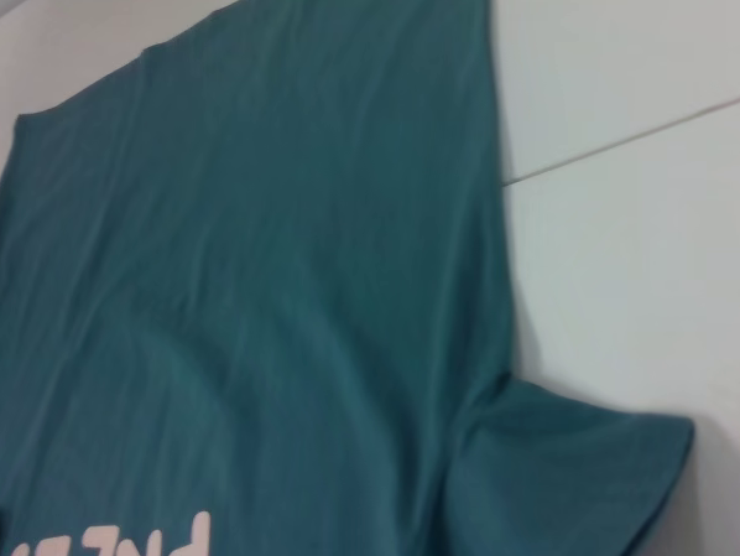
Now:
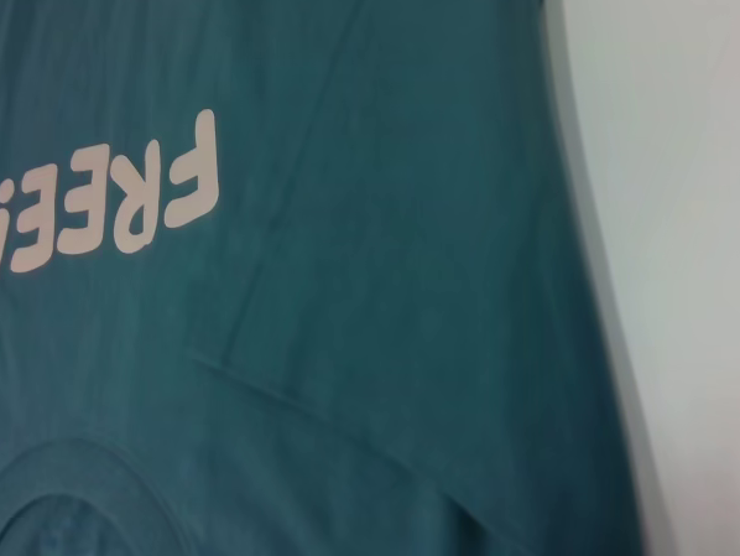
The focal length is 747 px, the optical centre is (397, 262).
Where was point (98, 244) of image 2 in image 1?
out of view
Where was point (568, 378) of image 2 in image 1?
out of view
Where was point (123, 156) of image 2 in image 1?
[129, 540]
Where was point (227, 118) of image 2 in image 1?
[221, 523]
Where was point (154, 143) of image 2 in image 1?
[156, 533]
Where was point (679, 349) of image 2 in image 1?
out of view
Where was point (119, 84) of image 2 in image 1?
[135, 473]
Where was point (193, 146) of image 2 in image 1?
[189, 542]
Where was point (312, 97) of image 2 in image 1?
[291, 513]
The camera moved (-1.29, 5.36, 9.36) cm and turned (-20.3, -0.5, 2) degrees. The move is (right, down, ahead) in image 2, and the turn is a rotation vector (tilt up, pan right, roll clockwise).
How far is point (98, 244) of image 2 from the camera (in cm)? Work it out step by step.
In image 1: out of view, so can't triangulate
Estimated depth ≈ 35.5 cm
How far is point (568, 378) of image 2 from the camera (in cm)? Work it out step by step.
In image 1: out of view, so can't triangulate
Estimated depth ≈ 21.8 cm
